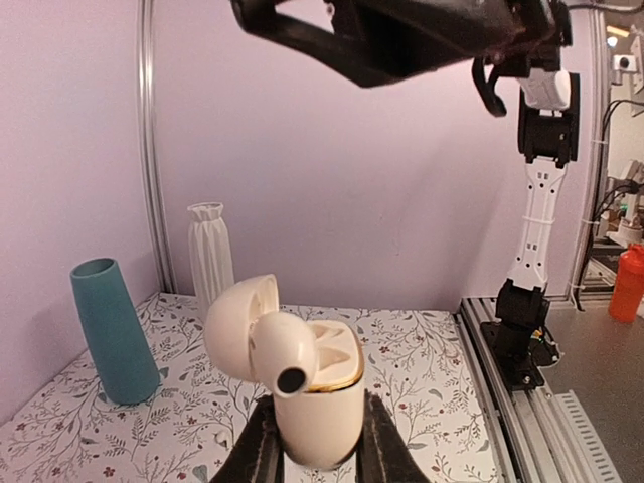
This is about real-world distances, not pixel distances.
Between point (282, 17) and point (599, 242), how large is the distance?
4.663 feet

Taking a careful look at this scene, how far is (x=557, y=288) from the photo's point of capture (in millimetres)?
682

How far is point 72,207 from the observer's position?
1.729 feet

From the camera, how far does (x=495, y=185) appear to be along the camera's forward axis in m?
0.649

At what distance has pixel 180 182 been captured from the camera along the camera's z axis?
76.0cm

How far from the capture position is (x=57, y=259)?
490 millimetres

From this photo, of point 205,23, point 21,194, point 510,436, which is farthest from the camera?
point 205,23

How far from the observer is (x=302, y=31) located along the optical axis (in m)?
0.113

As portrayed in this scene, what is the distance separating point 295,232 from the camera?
749 millimetres

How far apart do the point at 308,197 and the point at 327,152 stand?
0.104m

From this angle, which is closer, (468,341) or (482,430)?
(482,430)

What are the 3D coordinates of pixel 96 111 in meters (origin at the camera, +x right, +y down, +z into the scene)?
(-0.447, -0.252, 0.560)

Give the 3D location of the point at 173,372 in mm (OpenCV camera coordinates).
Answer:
(-243, 228, 512)

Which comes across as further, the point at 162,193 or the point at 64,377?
the point at 162,193

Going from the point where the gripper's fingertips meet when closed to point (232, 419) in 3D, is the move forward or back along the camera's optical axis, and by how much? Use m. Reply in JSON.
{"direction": "forward", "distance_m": 0.330}

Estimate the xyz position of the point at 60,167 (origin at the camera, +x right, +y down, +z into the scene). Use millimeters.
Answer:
(-462, -124, 490)

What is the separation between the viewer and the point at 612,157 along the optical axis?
1.824 ft

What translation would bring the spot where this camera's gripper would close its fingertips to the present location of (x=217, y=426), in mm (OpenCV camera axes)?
(-138, 207, 315)

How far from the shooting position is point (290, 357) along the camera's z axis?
0.205 ft

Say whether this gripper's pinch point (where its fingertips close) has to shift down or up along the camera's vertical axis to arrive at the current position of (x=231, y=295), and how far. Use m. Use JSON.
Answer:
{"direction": "up", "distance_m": 0.038}

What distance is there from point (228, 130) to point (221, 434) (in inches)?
23.10

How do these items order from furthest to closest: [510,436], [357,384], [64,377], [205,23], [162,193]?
[162,193] > [205,23] > [64,377] > [510,436] > [357,384]

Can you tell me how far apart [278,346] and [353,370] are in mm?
19

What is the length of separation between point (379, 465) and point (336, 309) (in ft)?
2.194

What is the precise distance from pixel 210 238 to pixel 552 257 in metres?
0.737

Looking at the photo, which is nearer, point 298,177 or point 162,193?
point 298,177

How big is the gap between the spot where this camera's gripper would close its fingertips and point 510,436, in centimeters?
42.3
